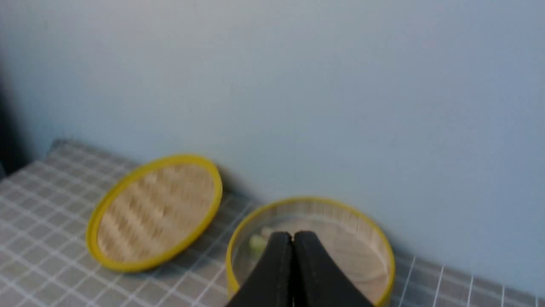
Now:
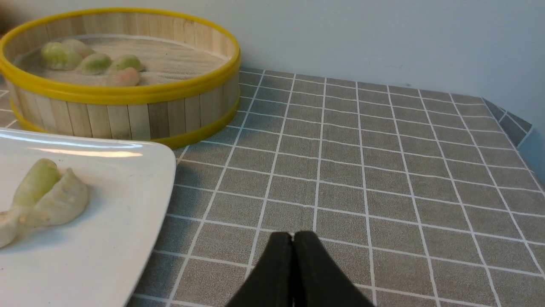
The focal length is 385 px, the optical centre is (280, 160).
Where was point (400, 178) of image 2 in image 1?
out of view
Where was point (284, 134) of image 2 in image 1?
out of view
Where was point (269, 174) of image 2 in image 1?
out of view
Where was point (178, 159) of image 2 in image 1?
out of view
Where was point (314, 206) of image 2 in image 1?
out of view
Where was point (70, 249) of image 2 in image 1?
out of view
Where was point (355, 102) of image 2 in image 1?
out of view
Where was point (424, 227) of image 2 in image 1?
out of view
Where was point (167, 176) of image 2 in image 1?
out of view
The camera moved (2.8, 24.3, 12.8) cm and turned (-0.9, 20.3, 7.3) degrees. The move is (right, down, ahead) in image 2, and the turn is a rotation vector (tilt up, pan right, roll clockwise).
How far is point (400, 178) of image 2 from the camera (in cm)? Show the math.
Match in image 1: out of view, so can't triangulate
Estimated depth ≈ 39.2 cm
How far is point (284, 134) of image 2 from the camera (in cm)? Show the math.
Match in image 1: out of view, so can't triangulate
Estimated depth ≈ 44.6 cm
